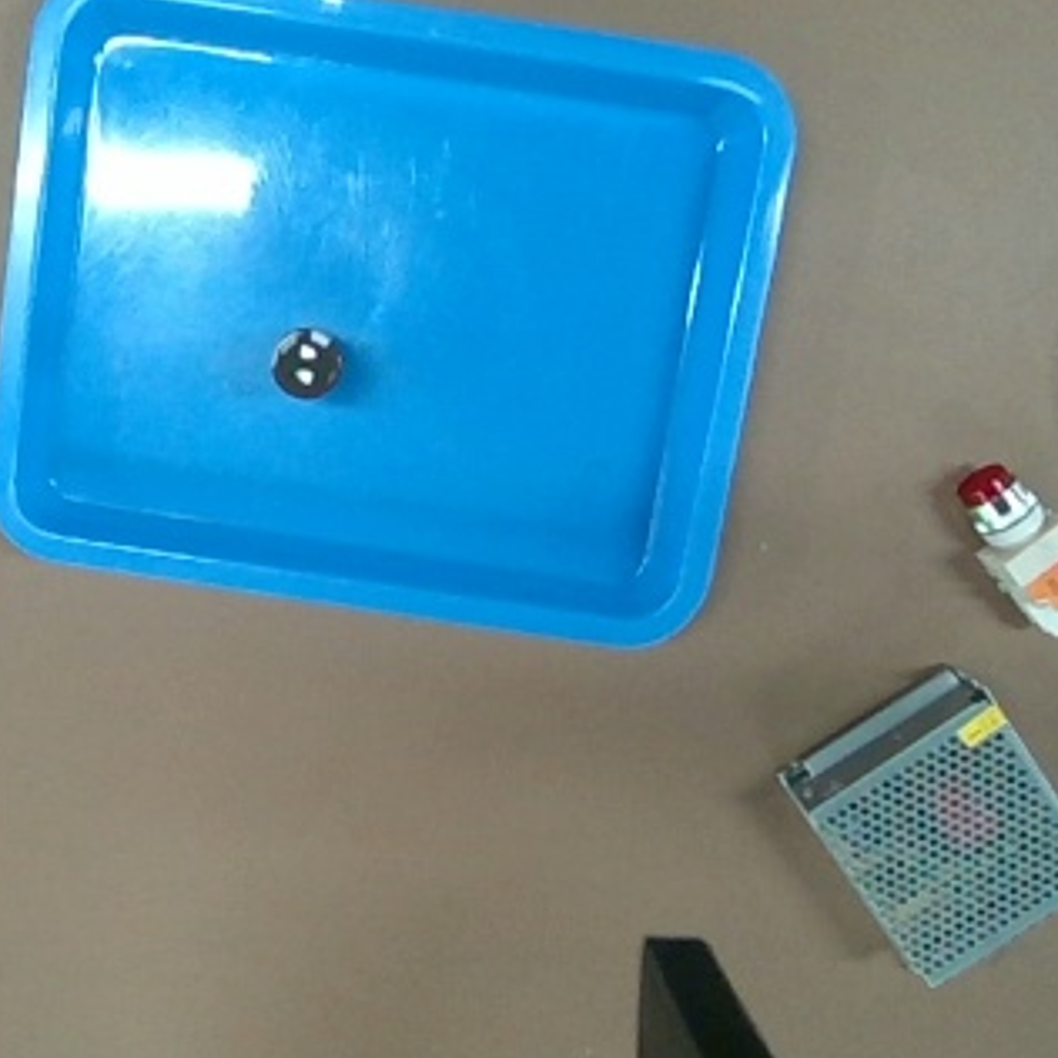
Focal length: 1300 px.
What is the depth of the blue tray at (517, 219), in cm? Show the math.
Physical size: about 33.2 cm
Opposite edges: (11, 249), (752, 361)
Apparent size = sqrt((752 - 11)^2 + (361 - 249)^2) = 749 px
Distance from the camera = focal length * physical size / apparent size = 1300 * 33.2 / 749 = 57.6 cm
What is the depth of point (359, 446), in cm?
61.2
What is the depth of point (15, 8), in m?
0.581
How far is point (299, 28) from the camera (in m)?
0.558
